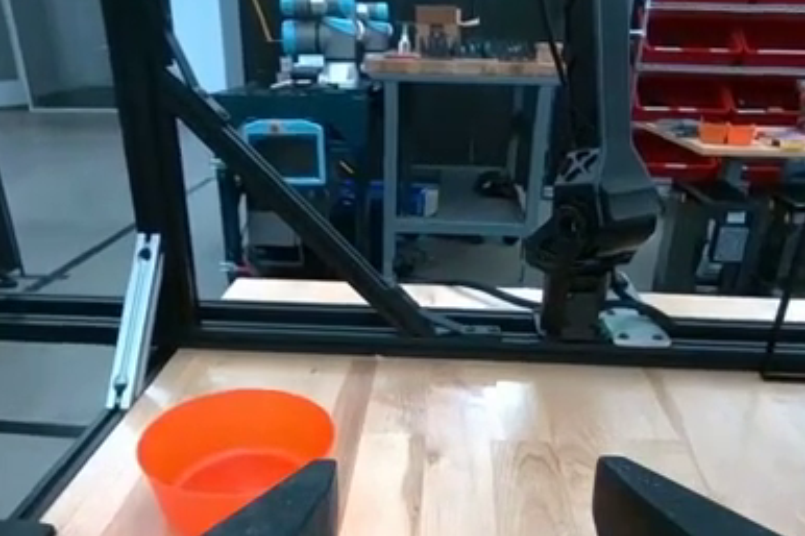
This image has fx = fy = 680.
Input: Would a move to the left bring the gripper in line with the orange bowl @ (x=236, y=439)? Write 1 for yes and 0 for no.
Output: 1
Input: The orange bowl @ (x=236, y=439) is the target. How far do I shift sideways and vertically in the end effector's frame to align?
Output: 11.9 cm to the left, 14.6 cm down
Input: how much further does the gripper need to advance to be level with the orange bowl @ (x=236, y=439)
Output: 30.8 cm
